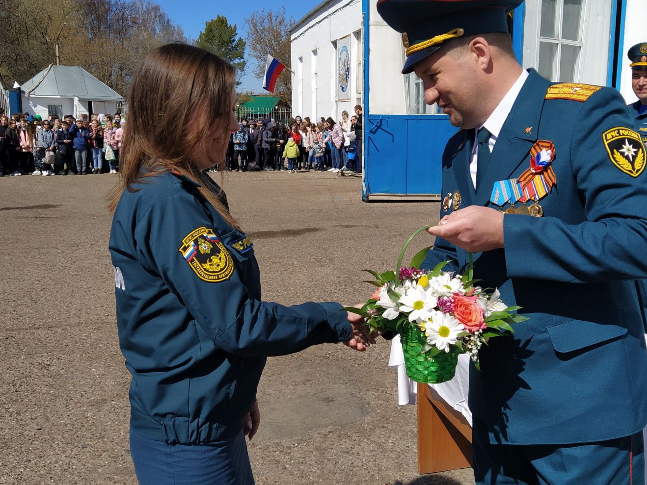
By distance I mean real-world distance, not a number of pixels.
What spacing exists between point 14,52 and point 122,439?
163 ft

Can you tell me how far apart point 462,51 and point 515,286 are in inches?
25.5

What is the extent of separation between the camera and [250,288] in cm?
189

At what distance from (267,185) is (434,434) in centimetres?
1401

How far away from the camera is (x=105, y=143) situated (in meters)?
20.9

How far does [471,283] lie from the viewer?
67.1 inches

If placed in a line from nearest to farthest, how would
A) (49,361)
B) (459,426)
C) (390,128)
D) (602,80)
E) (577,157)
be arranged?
(577,157) < (459,426) < (49,361) < (602,80) < (390,128)

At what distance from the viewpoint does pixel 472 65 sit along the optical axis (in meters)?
1.76

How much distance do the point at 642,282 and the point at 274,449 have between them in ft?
7.46

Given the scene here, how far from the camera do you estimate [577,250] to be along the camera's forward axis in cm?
149

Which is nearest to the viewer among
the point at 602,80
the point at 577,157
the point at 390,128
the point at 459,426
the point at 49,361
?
the point at 577,157

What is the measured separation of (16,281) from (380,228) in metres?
4.81

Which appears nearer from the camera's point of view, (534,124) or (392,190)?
(534,124)

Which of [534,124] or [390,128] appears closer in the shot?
[534,124]

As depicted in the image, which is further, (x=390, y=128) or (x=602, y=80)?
(x=390, y=128)

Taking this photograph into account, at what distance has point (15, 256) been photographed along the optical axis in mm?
8310

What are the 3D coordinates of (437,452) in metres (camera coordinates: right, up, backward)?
(0.59, -1.08, -3.37)

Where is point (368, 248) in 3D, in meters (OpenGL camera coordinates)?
(0.57, -0.07, -8.22)

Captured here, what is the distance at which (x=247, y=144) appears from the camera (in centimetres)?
2217

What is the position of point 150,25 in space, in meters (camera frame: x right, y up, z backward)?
(-15.83, 19.96, -60.87)

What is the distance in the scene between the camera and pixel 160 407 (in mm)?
1768

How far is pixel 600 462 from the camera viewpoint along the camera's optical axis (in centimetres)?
169

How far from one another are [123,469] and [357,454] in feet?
4.00
